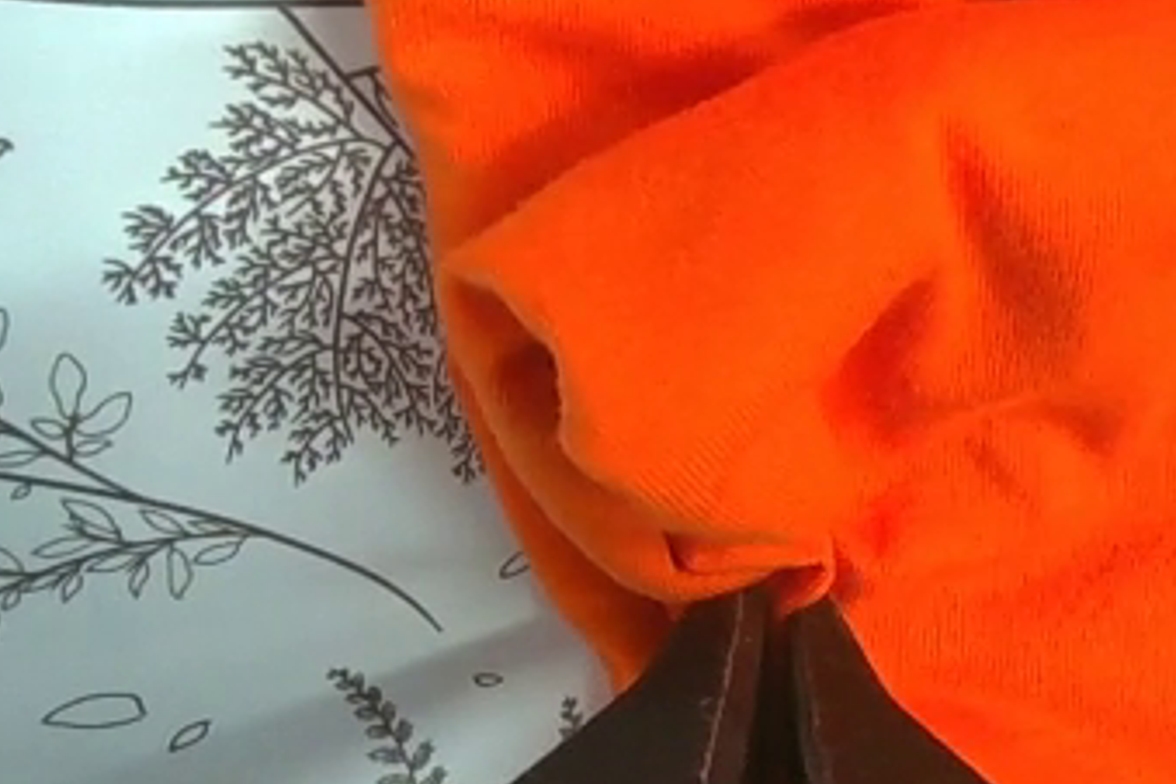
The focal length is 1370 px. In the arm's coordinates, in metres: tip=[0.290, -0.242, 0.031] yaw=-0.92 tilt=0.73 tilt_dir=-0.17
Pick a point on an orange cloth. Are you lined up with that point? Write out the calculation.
Orange cloth: at (1129, 137)
Where the gripper would land, going straight down: (701, 557)
Offset right in the picture ≈ 0.019 m
Offset up in the picture ≈ 0.055 m
Picture right, in the arm's axes = (cos(yaw), sin(yaw)) = (cos(-0.92), sin(-0.92)) = (0.606, -0.796)
Picture up, in the arm's axes = (-sin(yaw), cos(yaw)) = (0.796, 0.606)
Move = offset right * picture right + offset up * picture up = 0.019 * (0.606, -0.796) + 0.055 * (0.796, 0.606) = (0.055, 0.018) m
Goal = tip + move = (0.290, -0.242) + (0.055, 0.018) = (0.345, -0.224) m
Distance to move = sqrt(0.055^2 + 0.018^2) = 0.058 m
Lined up (within 0.02 m)? 0.058 >= 0.02, so no
